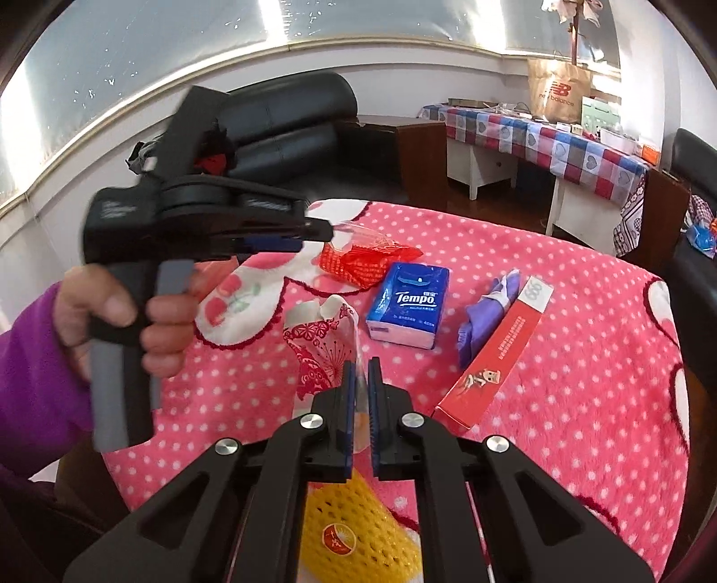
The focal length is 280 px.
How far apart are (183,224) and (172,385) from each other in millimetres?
179

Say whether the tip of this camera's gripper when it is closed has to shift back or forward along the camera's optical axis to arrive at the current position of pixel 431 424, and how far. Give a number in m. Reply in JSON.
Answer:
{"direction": "back", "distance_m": 0.053}

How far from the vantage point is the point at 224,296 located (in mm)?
278

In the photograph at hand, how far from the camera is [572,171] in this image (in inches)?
30.21

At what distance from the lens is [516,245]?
26.8 cm

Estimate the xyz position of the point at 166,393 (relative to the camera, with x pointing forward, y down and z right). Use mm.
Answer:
(197, 90, -178)

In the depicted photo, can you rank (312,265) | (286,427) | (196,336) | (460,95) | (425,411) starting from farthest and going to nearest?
(460,95) → (312,265) → (196,336) → (425,411) → (286,427)

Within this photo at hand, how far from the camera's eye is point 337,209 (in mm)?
375

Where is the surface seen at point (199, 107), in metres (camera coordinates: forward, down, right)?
(0.113, -0.110, -0.094)

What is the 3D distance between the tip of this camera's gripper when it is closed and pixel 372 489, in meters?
0.079

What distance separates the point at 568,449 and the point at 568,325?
0.114 metres

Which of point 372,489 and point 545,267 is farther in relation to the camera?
point 545,267

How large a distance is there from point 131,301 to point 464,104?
1.811m

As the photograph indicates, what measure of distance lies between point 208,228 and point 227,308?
0.177 metres

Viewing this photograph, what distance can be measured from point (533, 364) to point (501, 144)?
1.261 metres

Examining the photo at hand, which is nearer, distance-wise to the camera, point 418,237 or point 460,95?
point 418,237

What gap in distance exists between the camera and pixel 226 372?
0.213m

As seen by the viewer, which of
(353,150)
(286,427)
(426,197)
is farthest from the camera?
(353,150)

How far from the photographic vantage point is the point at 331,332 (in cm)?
15.0

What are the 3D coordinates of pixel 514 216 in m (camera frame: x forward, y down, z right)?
(1.268, -0.424, 0.827)

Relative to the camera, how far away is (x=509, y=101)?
1.485 meters

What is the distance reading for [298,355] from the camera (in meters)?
0.154

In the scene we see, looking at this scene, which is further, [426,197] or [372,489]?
[426,197]

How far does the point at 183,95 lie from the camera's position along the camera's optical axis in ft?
2.570

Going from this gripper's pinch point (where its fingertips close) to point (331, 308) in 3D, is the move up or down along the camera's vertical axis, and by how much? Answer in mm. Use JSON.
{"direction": "up", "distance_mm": 29}

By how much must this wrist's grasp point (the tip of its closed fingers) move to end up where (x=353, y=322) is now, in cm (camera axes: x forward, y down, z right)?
(2.2, -2.2, -0.4)

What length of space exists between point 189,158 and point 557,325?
294 millimetres
